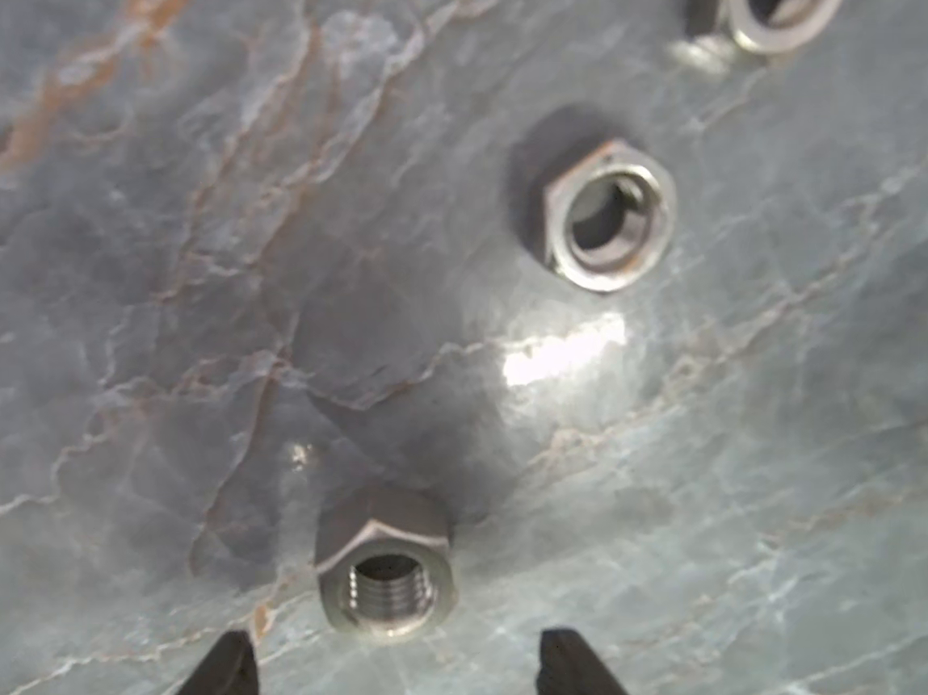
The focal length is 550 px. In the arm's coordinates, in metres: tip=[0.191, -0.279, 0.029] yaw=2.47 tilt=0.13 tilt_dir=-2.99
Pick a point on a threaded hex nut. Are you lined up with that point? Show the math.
Threaded hex nut: pixel (384, 580)
Spot straight below the gripper: (387, 611)
Offset right in the picture: about 0.000 m
Offset up in the picture: about 0.004 m
Picture right, in the arm's axes = (cos(yaw), sin(yaw)) = (cos(2.47), sin(2.47)) = (-0.783, 0.622)
Picture up, in the arm's axes = (-sin(yaw), cos(yaw)) = (-0.622, -0.783)
Move = offset right * picture right + offset up * picture up = 0.000 * (-0.783, 0.622) + 0.004 * (-0.622, -0.783) = (-0.002, -0.003) m
Target = tip + move = (0.191, -0.279) + (-0.002, -0.003) = (0.189, -0.282) m
Length of the move = sqrt((-0.002)^2 + (-0.003)^2) = 0.004 m
Lined up (within 0.02 m)? 0.004 < 0.02, so yes
